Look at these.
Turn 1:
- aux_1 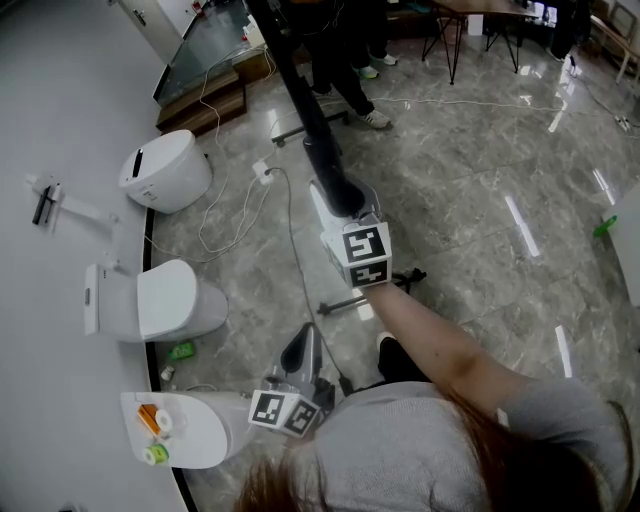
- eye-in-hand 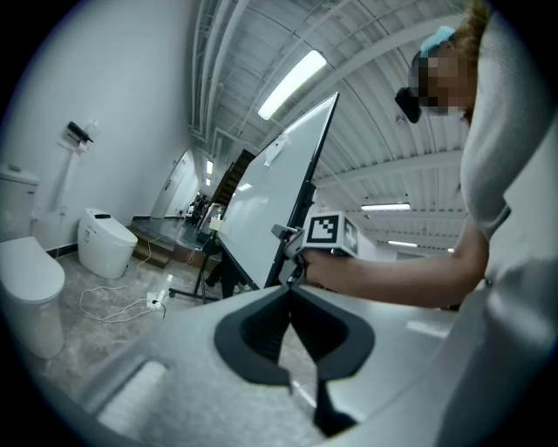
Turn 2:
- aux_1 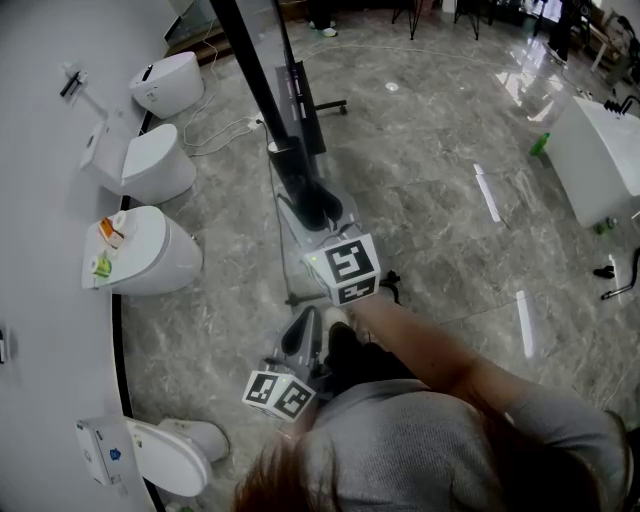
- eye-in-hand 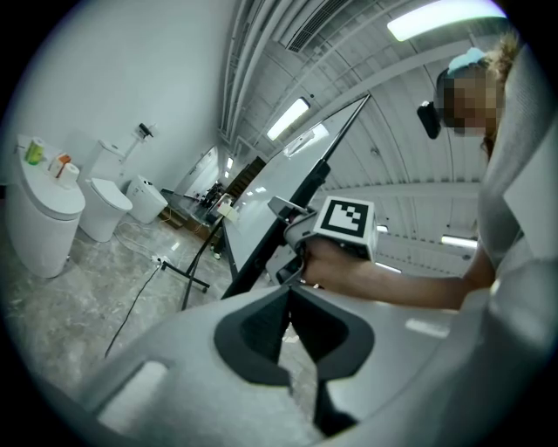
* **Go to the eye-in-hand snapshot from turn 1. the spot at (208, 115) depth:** 5.4 feet
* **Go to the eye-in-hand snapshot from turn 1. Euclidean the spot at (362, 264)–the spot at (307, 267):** 0.3 feet
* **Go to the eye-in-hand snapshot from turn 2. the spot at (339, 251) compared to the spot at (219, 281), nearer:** the spot at (339, 251)
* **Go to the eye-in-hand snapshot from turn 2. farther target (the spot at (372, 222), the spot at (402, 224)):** the spot at (402, 224)
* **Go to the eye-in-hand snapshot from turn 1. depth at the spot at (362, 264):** 0.5 feet
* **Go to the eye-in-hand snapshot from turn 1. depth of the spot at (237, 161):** 9.7 feet
